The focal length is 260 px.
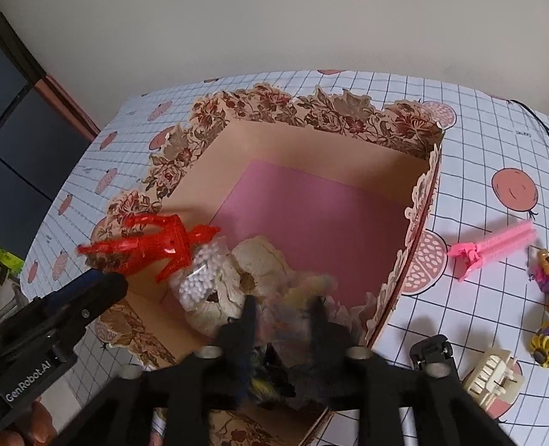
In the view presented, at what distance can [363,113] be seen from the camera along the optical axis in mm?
181

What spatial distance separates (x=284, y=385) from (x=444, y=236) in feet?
0.638

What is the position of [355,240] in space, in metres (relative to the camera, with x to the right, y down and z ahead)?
(0.077, 0.017, 0.240)

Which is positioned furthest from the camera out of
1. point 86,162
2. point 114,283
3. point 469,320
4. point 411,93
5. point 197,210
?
point 86,162

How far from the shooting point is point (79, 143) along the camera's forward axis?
1237 mm

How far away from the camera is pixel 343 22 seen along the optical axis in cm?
33.5

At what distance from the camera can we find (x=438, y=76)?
13.01 inches

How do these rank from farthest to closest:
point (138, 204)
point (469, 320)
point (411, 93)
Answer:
point (411, 93), point (138, 204), point (469, 320)

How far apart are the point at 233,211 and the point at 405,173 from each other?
7.64 inches

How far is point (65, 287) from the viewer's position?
0.144 m

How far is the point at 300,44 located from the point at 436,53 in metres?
0.251

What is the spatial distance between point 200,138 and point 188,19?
0.435 metres

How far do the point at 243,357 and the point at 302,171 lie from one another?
250 mm

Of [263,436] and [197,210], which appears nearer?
[263,436]

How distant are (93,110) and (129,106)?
740 millimetres

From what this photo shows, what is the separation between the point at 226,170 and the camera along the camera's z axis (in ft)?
1.010

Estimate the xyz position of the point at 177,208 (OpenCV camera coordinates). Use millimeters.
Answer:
(-103, -16, 265)

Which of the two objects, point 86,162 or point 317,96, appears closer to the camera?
point 317,96

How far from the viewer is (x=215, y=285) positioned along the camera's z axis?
225mm

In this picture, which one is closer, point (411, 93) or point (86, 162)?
point (411, 93)

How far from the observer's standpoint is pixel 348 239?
243 mm

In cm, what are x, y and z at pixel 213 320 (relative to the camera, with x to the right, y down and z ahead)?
(-5.6, 8.9, 22.4)

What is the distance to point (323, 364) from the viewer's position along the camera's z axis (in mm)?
75
